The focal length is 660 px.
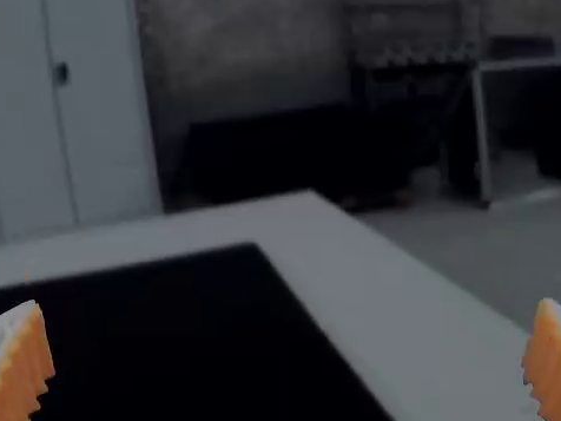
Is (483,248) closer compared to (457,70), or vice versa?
(483,248)

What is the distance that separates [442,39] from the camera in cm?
392.4

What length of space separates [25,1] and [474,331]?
3048mm

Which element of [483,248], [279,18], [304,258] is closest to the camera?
[304,258]

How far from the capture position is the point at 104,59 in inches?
125.58

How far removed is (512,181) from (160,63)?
7.840ft

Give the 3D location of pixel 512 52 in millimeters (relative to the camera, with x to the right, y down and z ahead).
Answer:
(1489, -1019, 3845)

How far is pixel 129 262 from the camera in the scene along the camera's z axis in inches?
37.85

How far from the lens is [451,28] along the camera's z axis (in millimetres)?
3916

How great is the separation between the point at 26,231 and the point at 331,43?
6.972 feet

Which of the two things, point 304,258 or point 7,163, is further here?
point 7,163

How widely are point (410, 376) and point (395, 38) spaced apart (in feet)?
11.71

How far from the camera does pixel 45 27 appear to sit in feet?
10.04

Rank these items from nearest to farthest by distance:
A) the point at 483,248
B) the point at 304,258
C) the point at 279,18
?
1. the point at 304,258
2. the point at 483,248
3. the point at 279,18

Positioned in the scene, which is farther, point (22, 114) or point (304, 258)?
point (22, 114)

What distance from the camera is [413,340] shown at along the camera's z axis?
634mm

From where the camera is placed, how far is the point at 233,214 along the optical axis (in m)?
1.18

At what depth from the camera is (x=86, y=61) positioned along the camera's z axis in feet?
10.38

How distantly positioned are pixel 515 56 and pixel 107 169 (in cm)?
261.0

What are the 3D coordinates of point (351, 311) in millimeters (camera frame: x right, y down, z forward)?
(79, 112, 718)

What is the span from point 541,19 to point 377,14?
3.684 ft

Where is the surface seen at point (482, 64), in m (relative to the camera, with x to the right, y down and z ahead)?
(1.082, -0.784, 3.269)

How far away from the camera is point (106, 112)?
10.759 feet
